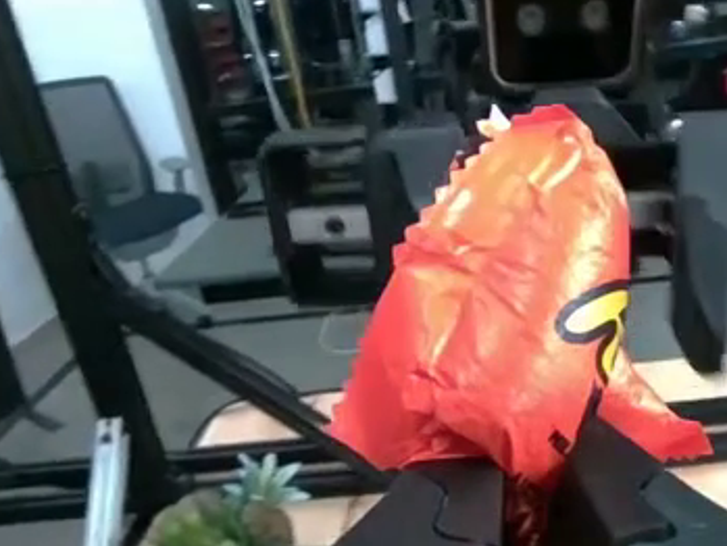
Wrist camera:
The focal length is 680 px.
farther from camera (the spot at (532, 476) vs the spot at (40, 144)): the spot at (40, 144)
viewer distance to the orange candy packet near (500, 296): 9 cm
depth of the spot at (117, 9): 352 cm
depth of the spot at (700, 469): 56 cm
distance from the spot at (265, 94) to the orange candy packet near (500, 296): 378 cm
